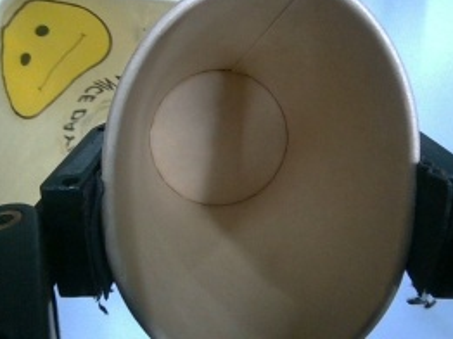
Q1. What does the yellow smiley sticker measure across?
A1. 67 millimetres

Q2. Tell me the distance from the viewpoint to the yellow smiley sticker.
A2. 237 millimetres

